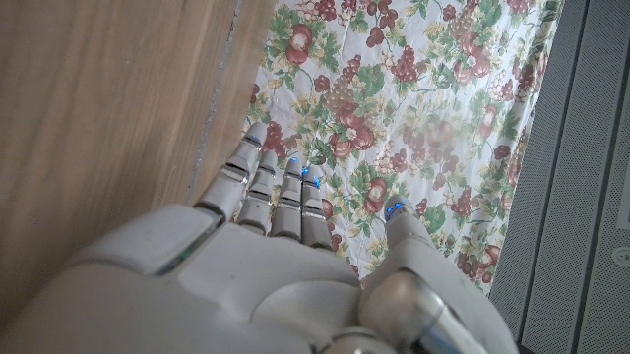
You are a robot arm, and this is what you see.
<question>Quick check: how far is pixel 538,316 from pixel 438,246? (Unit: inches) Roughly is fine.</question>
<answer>About 37 in</answer>
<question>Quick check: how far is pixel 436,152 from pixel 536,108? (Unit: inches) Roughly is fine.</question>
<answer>About 47 in</answer>
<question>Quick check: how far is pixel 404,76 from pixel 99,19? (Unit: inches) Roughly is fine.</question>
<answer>About 26 in</answer>
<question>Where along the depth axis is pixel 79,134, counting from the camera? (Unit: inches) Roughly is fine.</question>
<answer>About 4 in</answer>
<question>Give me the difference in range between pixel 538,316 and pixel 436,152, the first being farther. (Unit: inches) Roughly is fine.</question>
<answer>About 17 in</answer>
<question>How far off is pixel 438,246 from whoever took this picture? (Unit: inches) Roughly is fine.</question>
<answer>About 27 in</answer>
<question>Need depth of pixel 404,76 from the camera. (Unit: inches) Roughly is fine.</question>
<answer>About 24 in</answer>
